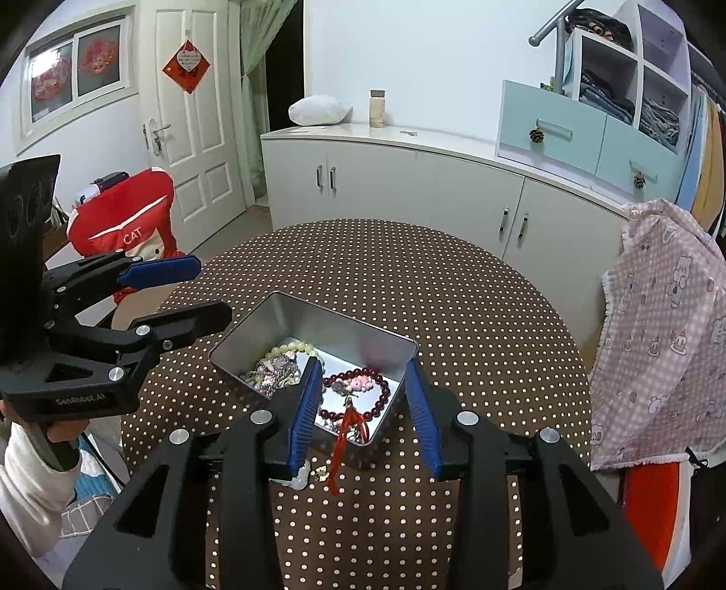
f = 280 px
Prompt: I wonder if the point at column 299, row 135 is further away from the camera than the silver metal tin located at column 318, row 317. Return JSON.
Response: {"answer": true}

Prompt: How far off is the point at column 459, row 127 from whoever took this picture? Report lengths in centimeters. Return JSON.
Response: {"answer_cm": 109.5}

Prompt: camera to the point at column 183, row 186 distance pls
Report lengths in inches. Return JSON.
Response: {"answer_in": 59.8}

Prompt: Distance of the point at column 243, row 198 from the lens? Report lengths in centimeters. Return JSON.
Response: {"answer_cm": 216.3}

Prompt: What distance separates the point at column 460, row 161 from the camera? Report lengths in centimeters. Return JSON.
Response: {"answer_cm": 79.2}

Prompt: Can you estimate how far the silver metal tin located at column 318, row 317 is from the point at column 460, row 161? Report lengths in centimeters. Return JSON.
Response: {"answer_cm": 79.5}

